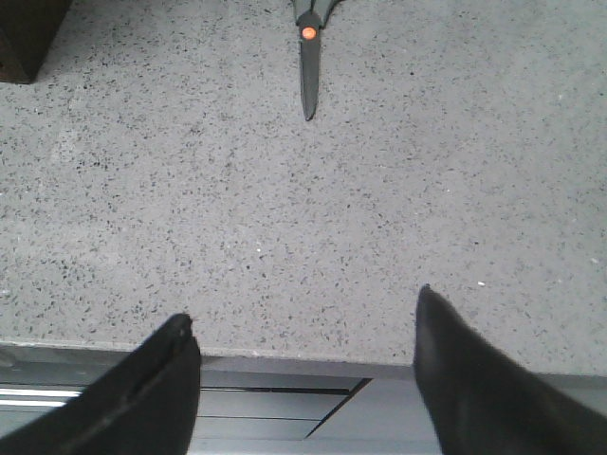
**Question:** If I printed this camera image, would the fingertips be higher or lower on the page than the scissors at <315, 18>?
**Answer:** In the camera image, the fingertips appear lower than the scissors at <315, 18>.

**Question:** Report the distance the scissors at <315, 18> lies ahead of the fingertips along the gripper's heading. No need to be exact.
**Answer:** Around 0.30 m forward.

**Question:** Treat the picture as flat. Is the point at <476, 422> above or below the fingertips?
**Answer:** The point at <476, 422> appears below the fingertips in the picture.

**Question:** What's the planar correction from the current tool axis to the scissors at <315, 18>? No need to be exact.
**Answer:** It's 0.01 m right and 0.09 m up.

